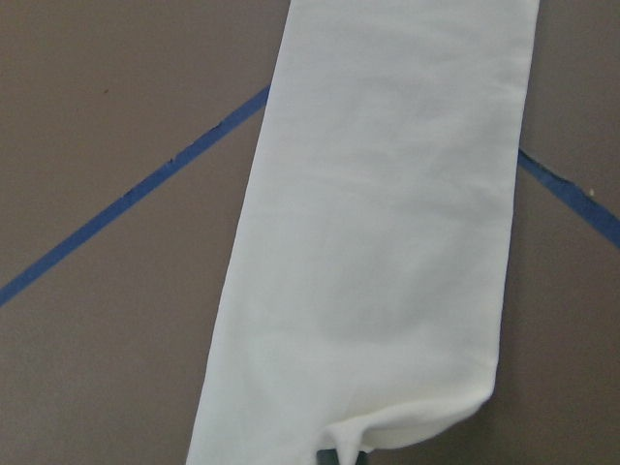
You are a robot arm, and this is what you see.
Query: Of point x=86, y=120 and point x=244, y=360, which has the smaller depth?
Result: Point x=244, y=360
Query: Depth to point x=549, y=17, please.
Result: Approx. 23.3 cm
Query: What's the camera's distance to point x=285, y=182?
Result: Approx. 22.9 cm
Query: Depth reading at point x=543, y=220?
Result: Approx. 19.6 cm
